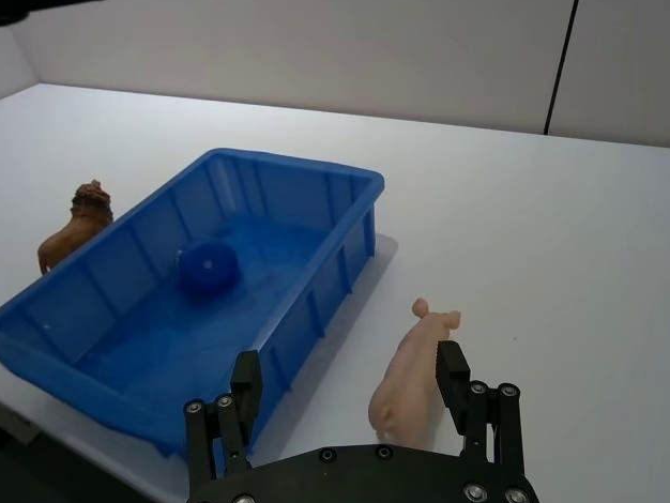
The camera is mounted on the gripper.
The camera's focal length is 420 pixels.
- Say the depth of point (538, 116). In millimeters, please.
- 501mm.
- Point (392, 243) farther than point (289, 371) by (millimeters)?
- 107mm.
- I want to know how far point (285, 331) is from the camera. In millimeters, please.
- 256mm.
- What's the length of the vector from point (538, 116) to point (147, 320) (millimeters)?
- 480mm.
- How far does point (140, 24) lie from the point of view of this shot (millimeters)?
- 668mm.
